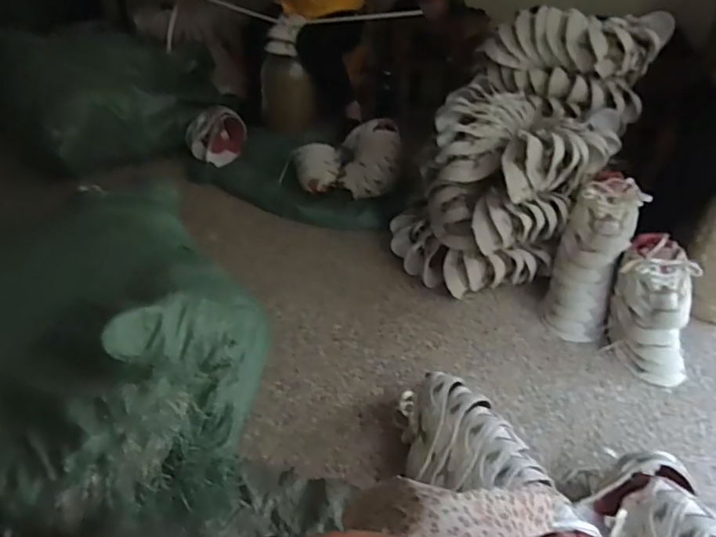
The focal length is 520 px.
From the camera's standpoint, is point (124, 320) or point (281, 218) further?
point (281, 218)

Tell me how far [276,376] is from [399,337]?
304 mm

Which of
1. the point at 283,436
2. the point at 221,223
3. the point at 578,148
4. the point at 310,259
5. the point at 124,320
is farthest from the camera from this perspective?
the point at 221,223

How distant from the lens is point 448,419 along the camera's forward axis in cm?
89.9

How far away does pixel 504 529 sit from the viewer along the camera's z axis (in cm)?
44.0

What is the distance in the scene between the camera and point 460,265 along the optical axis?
1324 mm

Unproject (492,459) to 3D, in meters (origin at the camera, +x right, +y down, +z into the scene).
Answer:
(0.218, 0.309, 0.843)

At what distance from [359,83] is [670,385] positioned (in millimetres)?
1590

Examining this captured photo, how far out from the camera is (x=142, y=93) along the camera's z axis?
5.863 feet

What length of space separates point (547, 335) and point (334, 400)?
0.543m

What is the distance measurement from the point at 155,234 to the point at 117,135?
882 millimetres

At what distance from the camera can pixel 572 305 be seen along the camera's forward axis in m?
1.249

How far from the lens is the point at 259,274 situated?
4.476 feet

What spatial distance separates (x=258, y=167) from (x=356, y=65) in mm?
663

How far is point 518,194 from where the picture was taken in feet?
3.956

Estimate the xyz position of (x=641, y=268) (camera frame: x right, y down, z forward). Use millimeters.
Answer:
(636, 1, 1165)

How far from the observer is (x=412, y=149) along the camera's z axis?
241.4 cm

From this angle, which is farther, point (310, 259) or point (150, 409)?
point (310, 259)

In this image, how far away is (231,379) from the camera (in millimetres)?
839

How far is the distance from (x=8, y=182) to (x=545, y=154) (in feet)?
4.795

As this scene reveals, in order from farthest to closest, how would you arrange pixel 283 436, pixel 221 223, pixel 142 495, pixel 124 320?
pixel 221 223 → pixel 283 436 → pixel 124 320 → pixel 142 495

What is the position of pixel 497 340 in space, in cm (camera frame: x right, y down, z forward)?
(33.0, 17.2, 123.6)
